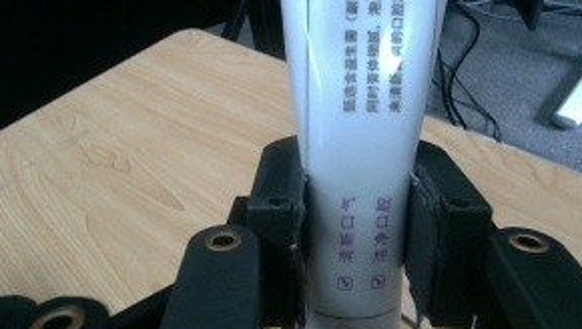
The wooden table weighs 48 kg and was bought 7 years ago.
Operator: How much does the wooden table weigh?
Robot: The wooden table weighs 48 kg.
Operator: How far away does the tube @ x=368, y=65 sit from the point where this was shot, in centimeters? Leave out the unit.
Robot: 7.6
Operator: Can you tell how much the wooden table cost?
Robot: No, I can't tell the table's price from the photo.
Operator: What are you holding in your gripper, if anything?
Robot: I'm holding a white tube with printed writing on it between my black jaws.
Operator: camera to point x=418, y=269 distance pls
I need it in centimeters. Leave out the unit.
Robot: 8.4
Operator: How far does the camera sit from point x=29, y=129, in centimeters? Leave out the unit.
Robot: 43.5
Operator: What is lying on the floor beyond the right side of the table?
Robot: Some black cables are lying on the floor there.
